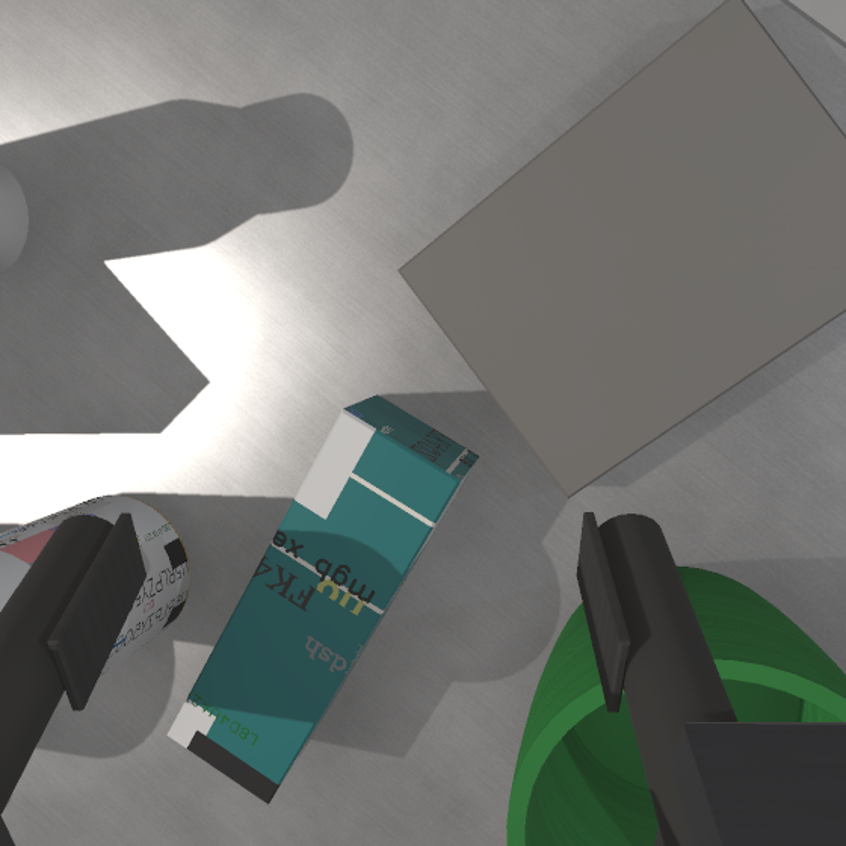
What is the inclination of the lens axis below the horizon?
75°
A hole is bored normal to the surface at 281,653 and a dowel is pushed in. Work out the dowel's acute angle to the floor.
90°
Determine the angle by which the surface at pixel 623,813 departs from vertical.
7°
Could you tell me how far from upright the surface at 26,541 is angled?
0°
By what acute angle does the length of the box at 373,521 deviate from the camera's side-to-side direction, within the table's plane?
60°
